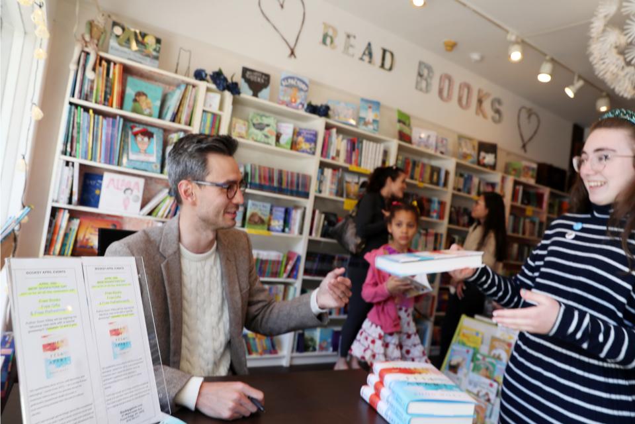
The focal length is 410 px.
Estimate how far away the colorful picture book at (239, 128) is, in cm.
359.6
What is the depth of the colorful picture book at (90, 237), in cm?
299.4
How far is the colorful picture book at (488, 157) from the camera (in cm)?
550.4
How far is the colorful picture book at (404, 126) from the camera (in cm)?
466.4
